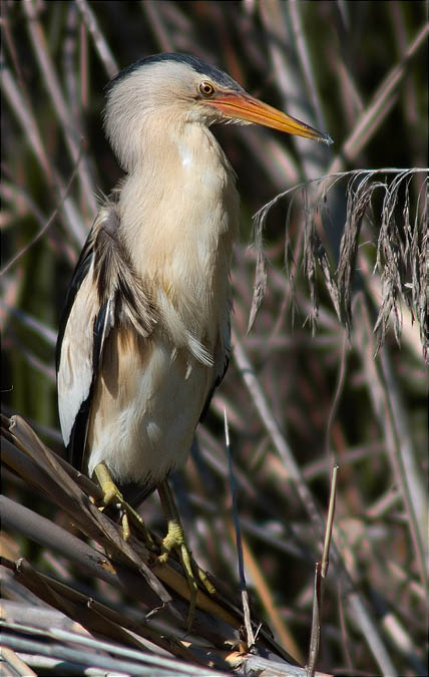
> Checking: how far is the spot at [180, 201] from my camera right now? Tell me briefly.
Depth: 693 millimeters.
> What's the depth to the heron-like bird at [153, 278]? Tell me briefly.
Estimated at 692 millimeters.
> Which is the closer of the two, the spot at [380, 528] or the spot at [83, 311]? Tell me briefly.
Closer: the spot at [83, 311]
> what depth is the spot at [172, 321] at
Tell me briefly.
It's 691 millimeters away.
